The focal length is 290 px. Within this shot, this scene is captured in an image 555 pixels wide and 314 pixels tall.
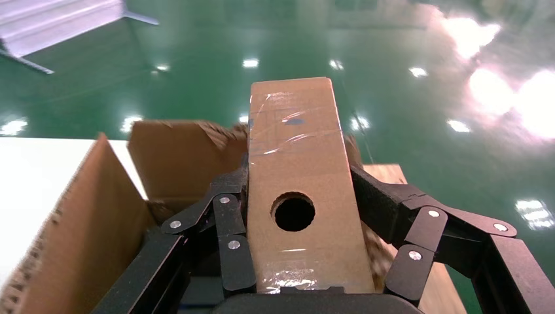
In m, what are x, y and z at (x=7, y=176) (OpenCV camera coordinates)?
(-0.478, 0.030, 0.498)

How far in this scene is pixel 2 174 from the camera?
0.500m

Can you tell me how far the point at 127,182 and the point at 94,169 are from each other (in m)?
0.074

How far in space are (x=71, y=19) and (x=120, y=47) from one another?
0.351 meters

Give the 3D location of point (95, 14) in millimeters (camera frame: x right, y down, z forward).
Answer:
(-1375, -1090, 2118)

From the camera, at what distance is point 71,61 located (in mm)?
1866

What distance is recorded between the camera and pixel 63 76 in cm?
176.1

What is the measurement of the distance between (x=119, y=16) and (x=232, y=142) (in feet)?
8.556

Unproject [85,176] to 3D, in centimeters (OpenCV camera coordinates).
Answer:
(-19.7, 1.7, 28.8)

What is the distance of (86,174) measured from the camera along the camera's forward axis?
0.949ft

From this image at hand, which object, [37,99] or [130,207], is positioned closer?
[130,207]

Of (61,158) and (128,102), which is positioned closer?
(61,158)

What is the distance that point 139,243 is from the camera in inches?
15.80

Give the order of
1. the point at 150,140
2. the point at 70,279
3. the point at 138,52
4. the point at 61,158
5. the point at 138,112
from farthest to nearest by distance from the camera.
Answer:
the point at 138,52 > the point at 138,112 > the point at 61,158 > the point at 150,140 > the point at 70,279

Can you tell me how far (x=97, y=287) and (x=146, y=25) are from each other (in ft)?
8.054

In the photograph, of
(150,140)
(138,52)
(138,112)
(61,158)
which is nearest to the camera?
(150,140)

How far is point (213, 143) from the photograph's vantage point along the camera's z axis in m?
0.365

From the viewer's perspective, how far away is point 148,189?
42.0cm

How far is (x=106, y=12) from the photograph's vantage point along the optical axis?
7.241 ft

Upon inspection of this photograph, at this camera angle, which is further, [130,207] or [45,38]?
[45,38]

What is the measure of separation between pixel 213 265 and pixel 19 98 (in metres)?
1.900

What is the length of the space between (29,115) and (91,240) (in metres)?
1.723

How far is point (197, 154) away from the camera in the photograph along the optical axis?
377 mm
